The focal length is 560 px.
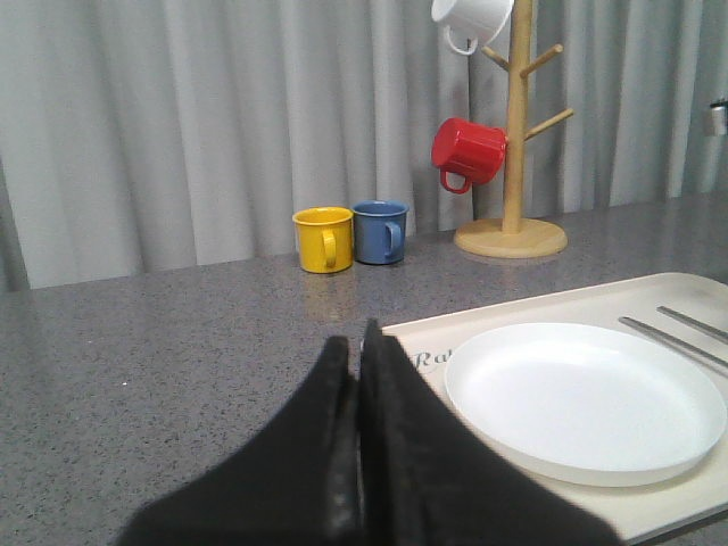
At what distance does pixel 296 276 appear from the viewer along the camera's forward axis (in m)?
0.699

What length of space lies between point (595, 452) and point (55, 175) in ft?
2.113

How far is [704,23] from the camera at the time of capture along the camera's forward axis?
88.2 cm

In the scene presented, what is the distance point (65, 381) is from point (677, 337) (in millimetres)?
536

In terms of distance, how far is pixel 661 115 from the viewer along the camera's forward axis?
2.968 feet

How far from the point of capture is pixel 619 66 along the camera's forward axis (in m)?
0.852

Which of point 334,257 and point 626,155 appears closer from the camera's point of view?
point 334,257

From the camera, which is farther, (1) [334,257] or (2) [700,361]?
(1) [334,257]

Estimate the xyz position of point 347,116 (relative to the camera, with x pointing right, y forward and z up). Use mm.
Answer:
(-24, 777, 183)

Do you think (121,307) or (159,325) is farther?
(121,307)

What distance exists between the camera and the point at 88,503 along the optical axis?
34.3cm

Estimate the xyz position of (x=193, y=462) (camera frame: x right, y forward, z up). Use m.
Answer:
(-0.114, 0.373, -0.142)

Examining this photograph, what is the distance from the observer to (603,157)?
90.3 centimetres

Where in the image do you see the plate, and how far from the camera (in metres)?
(586,398), 0.412 metres

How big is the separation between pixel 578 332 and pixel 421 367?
0.138 meters

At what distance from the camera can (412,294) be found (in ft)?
2.061

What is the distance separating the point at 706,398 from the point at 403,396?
37.2cm

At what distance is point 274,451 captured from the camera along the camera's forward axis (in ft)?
0.239
